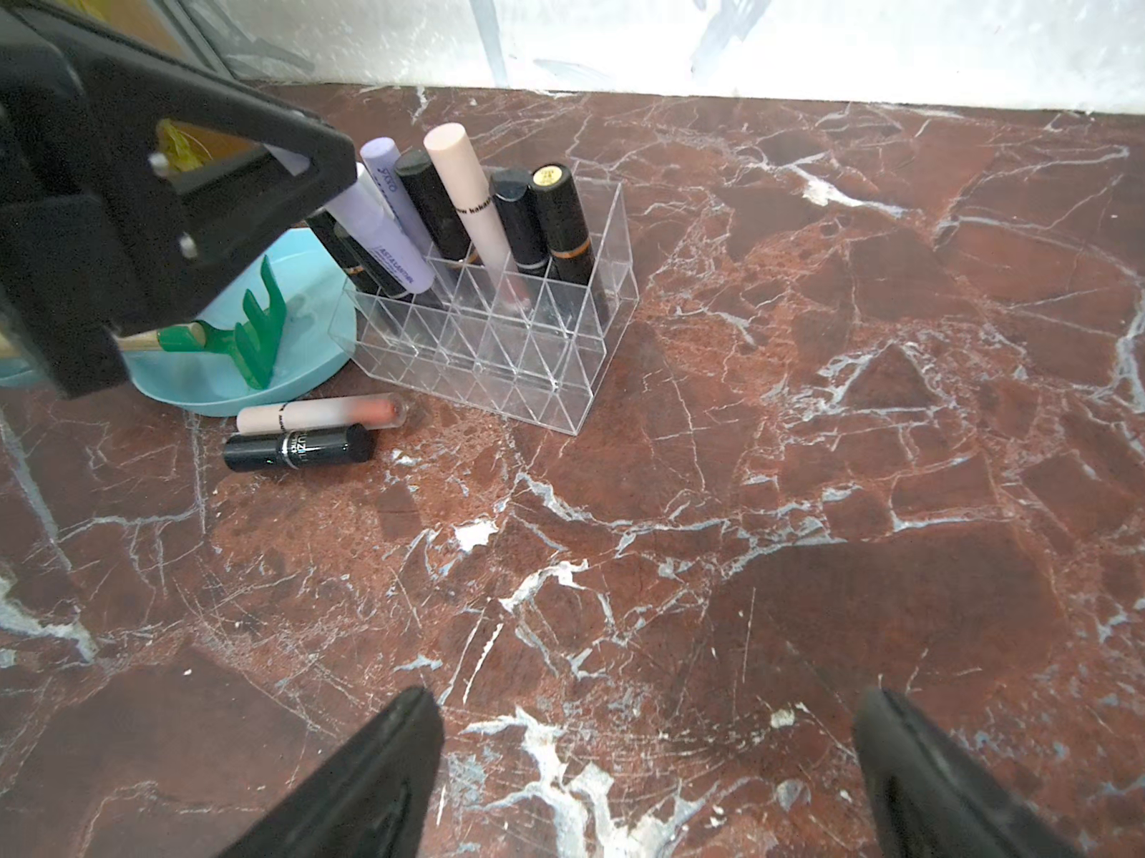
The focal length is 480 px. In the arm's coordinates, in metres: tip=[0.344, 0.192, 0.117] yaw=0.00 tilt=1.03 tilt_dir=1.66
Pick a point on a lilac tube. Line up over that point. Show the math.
Lilac tube: at (378, 153)
Spot straight below the gripper: (689, 731)
Error right in the image ≈ -0.129 m
Error up in the image ≈ 0.216 m
Image right, in the arm's axes = (cos(yaw), sin(yaw)) = (cos(0.00), sin(0.00)) = (1.000, 0.000)
Image up, in the arm's axes = (-sin(yaw), cos(yaw)) = (0.000, 1.000)
Move = error right * image right + error up * image up = -0.129 * (1.000, 0.000) + 0.216 * (0.000, 1.000) = (-0.129, 0.216) m
Target = tip + move = (0.344, 0.192) + (-0.129, 0.216) = (0.215, 0.408) m
Length of the move = sqrt((-0.129)^2 + 0.216^2) = 0.252 m
Lined up already (within 0.02 m)? 0.252 >= 0.02, so no
